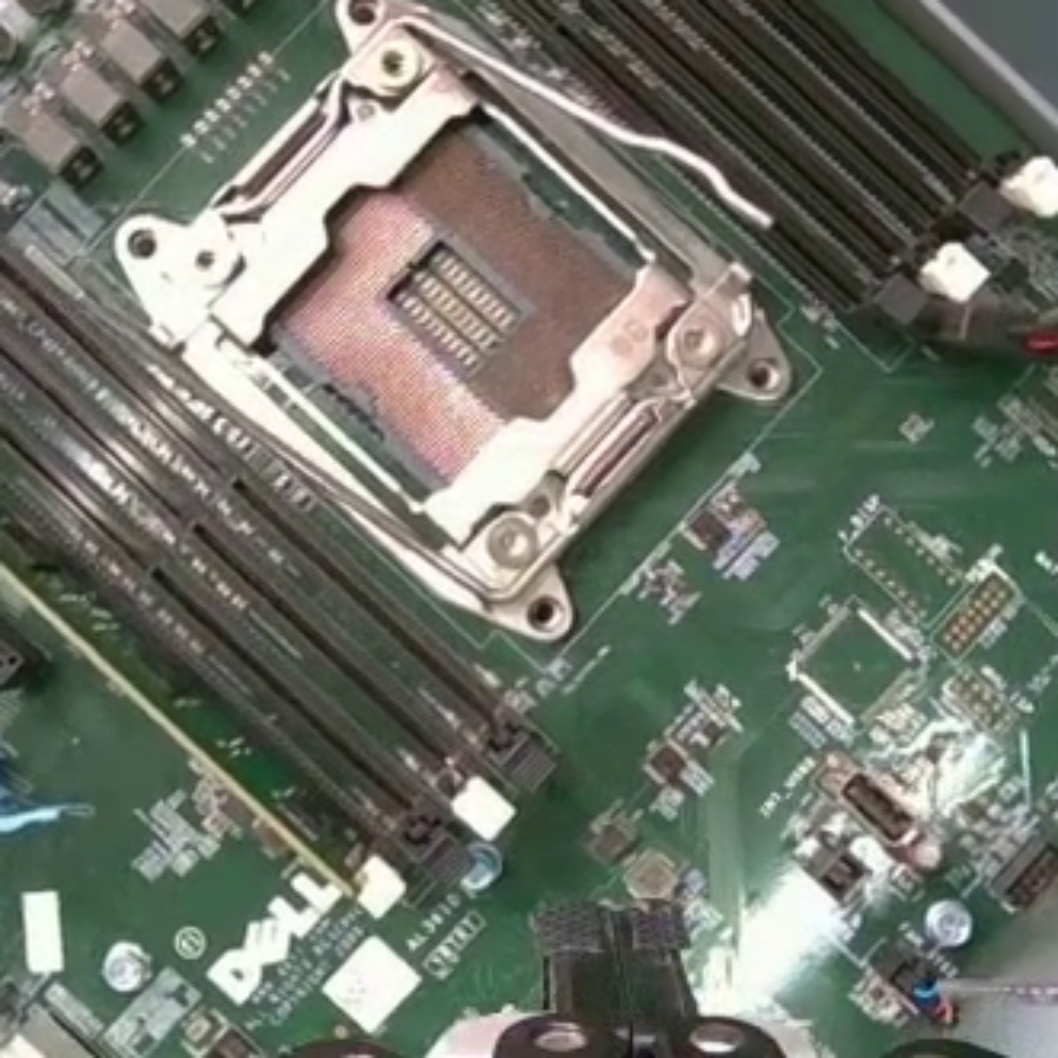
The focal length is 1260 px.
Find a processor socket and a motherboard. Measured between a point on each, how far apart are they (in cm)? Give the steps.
Processor socket: pixel (439, 295), depth ~ 21.7 cm
Motherboard: pixel (254, 458), depth ~ 21.6 cm
Offset in the image plane ~ 4.2 cm
Depth offset = 21.7 - 21.6 = 0.1 cm
Distance = sqrt(offset in the image plane**2 + depth offset**2) = sqrt(4.2**2 + 0.1**2) = 4.2 cm
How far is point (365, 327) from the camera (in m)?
0.215
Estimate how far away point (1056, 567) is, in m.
0.220
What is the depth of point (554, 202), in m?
0.218
